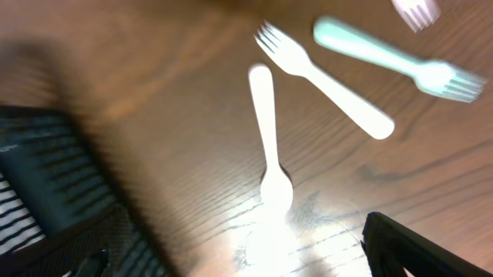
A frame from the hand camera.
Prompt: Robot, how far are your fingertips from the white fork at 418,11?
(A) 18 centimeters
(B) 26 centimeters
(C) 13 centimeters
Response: (B)

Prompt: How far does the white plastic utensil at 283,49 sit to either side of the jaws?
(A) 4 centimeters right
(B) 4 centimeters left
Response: (A)

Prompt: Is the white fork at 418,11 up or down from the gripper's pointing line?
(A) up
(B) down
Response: (A)

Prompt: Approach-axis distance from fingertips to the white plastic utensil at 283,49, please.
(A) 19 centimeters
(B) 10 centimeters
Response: (A)

